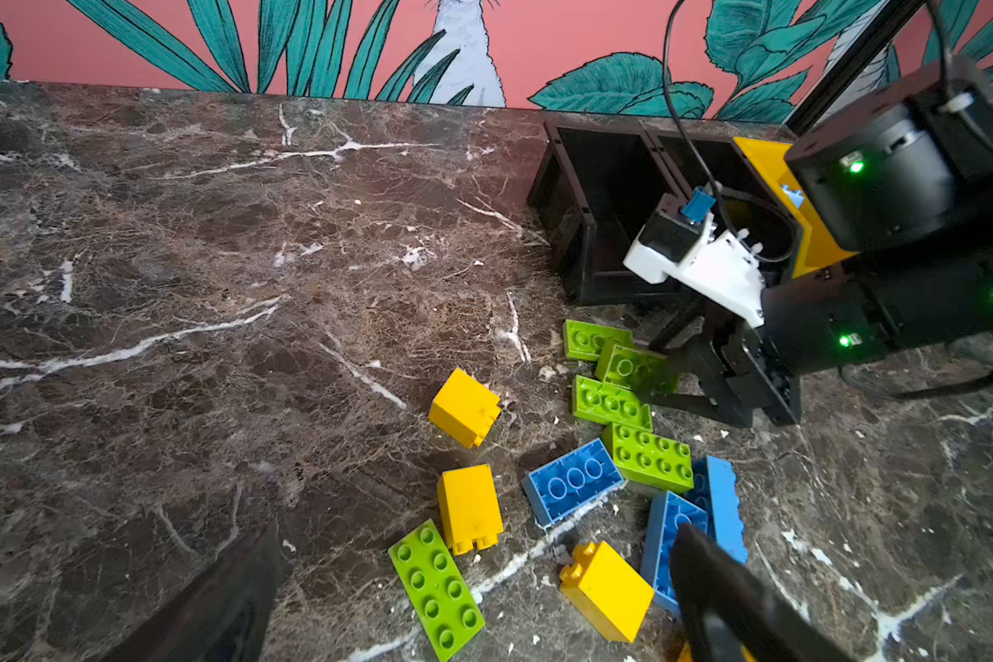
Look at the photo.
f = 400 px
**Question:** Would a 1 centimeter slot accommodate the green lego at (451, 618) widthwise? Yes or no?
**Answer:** No

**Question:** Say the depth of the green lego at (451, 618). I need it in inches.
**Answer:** 9.2 inches

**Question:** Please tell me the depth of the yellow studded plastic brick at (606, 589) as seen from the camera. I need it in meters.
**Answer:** 0.238 meters

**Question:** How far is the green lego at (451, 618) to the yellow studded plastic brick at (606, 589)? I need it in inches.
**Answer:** 3.7 inches

